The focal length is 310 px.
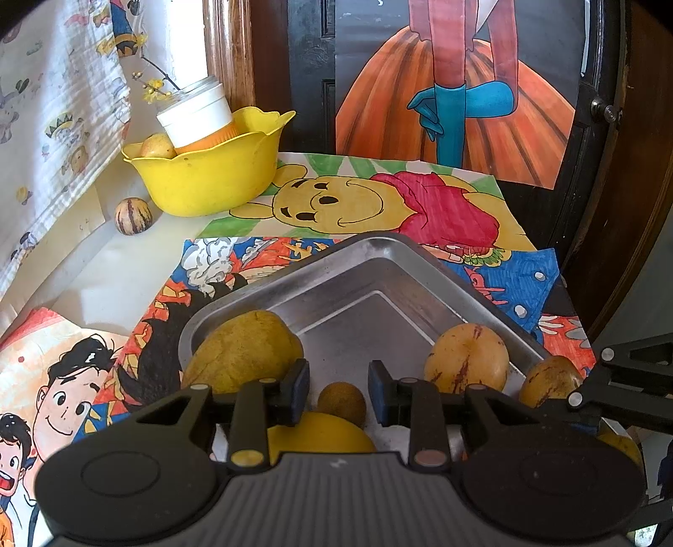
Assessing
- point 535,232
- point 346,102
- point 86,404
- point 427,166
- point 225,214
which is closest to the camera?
point 86,404

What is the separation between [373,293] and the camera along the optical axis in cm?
23.9

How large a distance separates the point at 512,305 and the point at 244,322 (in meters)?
0.204

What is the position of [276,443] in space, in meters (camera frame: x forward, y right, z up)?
(0.111, -0.024, -0.060)

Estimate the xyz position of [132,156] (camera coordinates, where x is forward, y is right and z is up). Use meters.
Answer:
(0.293, -0.252, 0.165)

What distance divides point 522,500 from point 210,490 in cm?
5.7

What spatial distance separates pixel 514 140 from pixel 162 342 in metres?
0.792

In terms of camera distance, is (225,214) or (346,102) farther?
(346,102)

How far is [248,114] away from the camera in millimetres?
395

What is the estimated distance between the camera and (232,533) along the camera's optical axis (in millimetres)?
36

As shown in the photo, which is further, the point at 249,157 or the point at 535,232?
the point at 535,232

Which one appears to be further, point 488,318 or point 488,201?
point 488,201

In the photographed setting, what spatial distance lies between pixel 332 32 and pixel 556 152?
2.008ft

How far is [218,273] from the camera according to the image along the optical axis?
271 millimetres

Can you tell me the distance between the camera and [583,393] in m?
0.104

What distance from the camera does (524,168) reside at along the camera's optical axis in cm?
64.8

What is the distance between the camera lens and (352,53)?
510mm

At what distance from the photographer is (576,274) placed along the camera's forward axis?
29.22 inches

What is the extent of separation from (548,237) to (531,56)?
530 millimetres

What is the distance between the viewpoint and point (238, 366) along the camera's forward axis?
14.4 cm

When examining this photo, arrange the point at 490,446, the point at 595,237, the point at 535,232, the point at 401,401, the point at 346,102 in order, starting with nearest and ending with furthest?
1. the point at 490,446
2. the point at 401,401
3. the point at 346,102
4. the point at 595,237
5. the point at 535,232

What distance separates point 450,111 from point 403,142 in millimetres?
135

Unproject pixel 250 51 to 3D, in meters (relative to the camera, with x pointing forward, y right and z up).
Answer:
(0.356, -0.135, 0.365)
